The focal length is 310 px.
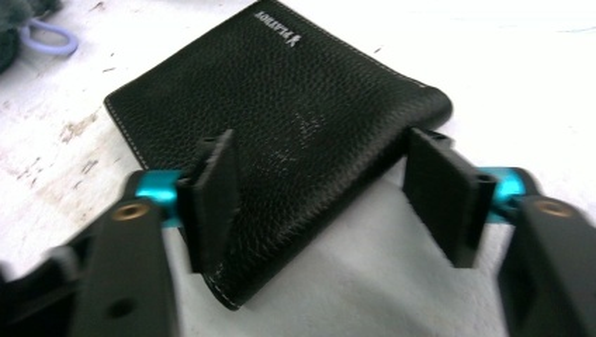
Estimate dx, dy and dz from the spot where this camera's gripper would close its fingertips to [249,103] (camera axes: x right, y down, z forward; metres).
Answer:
(-0.027, -0.031, 0.003)

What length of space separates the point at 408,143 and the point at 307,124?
0.115 feet

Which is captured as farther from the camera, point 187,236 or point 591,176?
point 591,176

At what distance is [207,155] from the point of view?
0.259 feet

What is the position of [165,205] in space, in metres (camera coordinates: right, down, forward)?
(-0.032, 0.009, 0.075)

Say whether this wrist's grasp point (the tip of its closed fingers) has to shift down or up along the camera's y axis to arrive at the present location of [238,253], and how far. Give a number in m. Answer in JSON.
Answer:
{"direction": "down", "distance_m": 0.018}

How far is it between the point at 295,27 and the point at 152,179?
3.70 inches

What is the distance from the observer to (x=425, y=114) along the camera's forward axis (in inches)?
3.66

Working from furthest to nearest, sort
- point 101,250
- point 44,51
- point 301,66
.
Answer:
point 44,51 > point 301,66 > point 101,250

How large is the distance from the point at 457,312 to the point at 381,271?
0.022 m

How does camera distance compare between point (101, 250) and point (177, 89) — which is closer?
point (101, 250)

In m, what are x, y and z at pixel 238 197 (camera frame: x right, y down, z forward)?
(-0.017, 0.009, 0.090)

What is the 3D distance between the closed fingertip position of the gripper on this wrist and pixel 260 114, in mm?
35

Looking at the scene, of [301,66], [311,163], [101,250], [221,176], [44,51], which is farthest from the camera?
[44,51]

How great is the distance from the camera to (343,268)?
96 mm

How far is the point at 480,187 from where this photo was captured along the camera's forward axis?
6.2cm

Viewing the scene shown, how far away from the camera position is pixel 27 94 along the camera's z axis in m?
0.184

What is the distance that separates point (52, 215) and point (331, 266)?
0.410 ft

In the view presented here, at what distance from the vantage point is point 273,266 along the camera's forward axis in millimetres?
92

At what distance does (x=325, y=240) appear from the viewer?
102mm

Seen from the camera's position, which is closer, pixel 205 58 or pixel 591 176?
pixel 591 176

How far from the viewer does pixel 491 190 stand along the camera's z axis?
0.061 metres

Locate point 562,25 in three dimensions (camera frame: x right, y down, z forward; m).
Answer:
(0.105, -0.056, 0.120)

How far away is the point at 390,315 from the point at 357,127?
5.8cm

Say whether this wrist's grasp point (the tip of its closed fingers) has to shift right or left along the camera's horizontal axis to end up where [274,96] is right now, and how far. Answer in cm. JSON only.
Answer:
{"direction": "left", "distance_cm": 1.8}

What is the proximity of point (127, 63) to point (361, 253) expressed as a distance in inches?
6.59

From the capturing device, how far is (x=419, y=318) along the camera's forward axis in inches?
3.37
